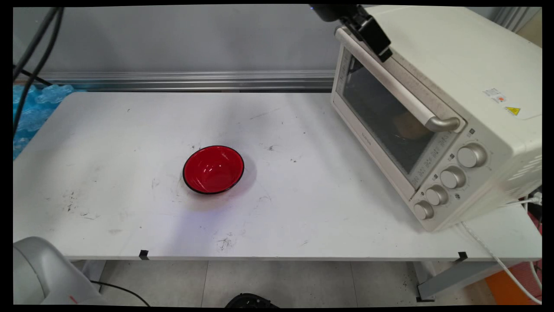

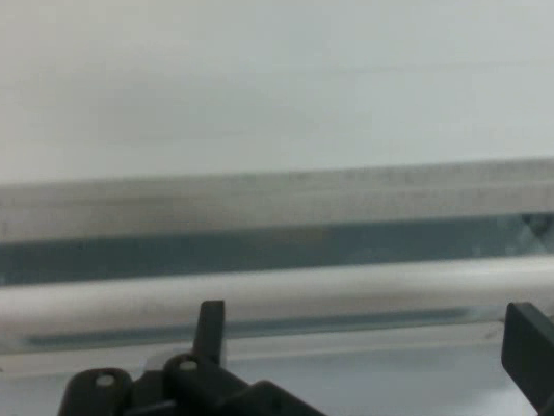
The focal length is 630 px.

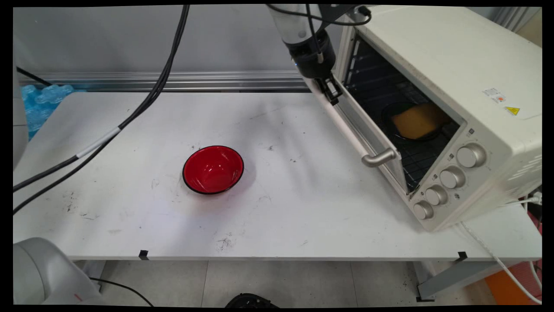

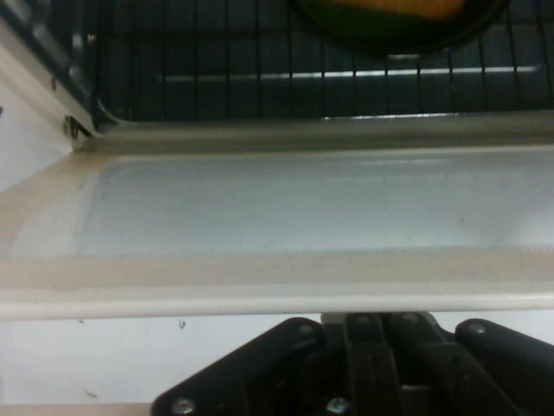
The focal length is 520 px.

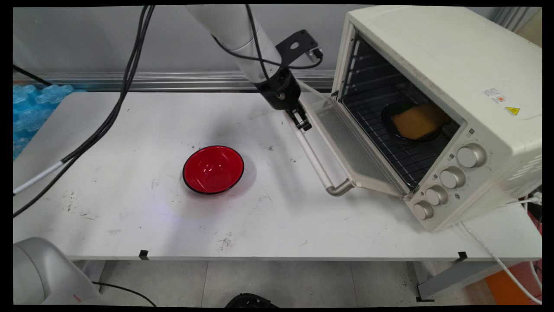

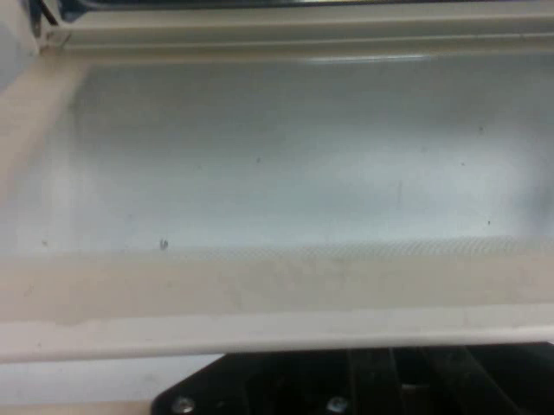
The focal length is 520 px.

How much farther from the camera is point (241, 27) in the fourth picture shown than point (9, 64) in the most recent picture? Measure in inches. 2.4 inches
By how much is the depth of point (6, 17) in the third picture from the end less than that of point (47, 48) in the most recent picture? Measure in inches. 3.4 inches
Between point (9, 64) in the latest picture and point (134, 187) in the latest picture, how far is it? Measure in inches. about 4.7 inches
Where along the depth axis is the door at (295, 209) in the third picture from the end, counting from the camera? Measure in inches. about 16.0 inches
